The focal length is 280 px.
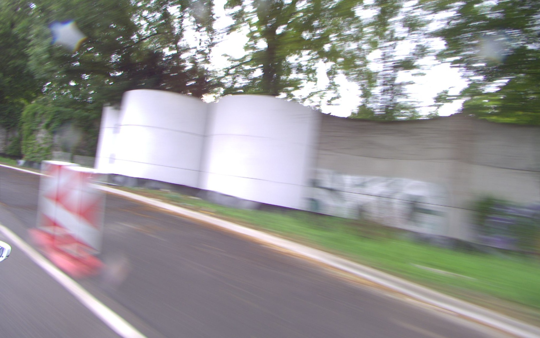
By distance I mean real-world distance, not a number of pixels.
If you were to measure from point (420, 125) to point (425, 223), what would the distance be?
3.52 m

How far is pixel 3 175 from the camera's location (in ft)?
38.7

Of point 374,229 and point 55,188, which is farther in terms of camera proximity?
point 374,229

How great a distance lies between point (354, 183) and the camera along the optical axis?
38.0 ft

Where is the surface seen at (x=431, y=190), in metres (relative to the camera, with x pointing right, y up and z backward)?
(5.62, -0.46, -9.70)

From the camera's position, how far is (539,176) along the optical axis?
30.0 feet

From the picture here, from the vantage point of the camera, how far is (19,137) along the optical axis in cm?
2277

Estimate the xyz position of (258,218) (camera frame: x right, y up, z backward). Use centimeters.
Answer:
(-34, -112, -766)

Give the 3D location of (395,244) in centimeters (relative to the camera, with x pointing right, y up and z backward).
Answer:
(262, -137, -587)

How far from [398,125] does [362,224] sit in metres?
5.84

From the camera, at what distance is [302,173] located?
10729 mm

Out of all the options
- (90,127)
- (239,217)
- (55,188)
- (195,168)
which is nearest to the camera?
(55,188)

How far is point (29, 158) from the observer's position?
18551mm

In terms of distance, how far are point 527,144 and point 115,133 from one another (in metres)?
17.2

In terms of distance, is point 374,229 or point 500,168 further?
point 500,168

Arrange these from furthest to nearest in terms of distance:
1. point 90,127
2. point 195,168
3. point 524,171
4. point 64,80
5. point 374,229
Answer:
point 90,127 → point 64,80 → point 195,168 → point 524,171 → point 374,229

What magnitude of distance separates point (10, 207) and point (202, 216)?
4223mm

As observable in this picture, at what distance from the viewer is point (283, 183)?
10437mm

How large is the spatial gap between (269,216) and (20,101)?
29741mm

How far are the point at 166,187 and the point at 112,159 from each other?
4.47 m

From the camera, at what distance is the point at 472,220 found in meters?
9.31

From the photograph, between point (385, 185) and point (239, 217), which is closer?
point (239, 217)

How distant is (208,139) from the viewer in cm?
1247
